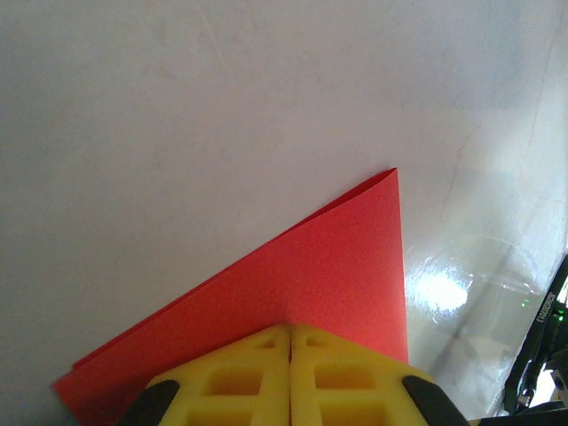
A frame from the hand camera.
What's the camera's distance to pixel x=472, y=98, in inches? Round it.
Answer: roughly 6 in
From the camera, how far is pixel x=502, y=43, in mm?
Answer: roughly 151 mm
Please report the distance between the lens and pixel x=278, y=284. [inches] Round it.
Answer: roughly 3 in
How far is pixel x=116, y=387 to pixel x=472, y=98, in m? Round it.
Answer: roughly 0.16 m
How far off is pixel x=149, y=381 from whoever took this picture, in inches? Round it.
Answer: roughly 3 in
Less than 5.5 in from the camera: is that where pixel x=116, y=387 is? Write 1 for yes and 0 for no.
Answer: 1
